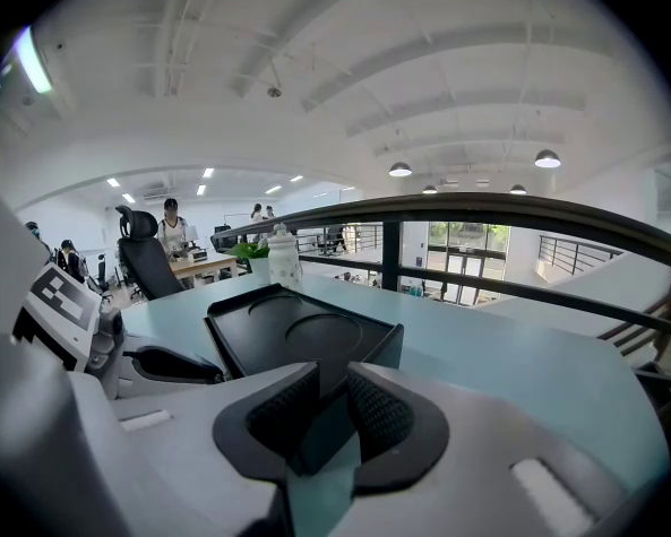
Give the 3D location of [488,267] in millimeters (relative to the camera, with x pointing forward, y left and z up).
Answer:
(5790, -6284, 134)

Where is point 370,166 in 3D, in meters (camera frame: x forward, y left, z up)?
(5.228, -1.169, 3.372)

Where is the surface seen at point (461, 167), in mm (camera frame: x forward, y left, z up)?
(4866, -4399, 3575)

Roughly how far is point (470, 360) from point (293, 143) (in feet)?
14.245

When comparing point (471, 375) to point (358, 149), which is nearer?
point (471, 375)

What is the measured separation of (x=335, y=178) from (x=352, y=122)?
5.102 feet

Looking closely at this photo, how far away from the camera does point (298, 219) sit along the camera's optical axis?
0.853 m

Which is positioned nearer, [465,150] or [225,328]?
[225,328]

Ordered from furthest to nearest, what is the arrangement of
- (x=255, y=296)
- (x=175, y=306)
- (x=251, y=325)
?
(x=175, y=306), (x=255, y=296), (x=251, y=325)

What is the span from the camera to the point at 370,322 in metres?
0.199

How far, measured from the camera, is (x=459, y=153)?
13.918 ft

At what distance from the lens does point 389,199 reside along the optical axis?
1.723ft

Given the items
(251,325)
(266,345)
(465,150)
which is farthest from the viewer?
(465,150)

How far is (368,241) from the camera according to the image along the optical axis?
20.590ft

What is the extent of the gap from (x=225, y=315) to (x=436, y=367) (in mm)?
324

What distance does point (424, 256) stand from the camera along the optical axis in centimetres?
757.2

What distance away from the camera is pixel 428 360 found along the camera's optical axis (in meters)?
0.234

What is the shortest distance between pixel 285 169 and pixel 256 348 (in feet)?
13.059

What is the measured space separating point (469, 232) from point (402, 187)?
3.300 m

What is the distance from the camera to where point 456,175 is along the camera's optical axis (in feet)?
16.775

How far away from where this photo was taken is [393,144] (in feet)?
14.838

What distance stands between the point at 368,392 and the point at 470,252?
27.392ft
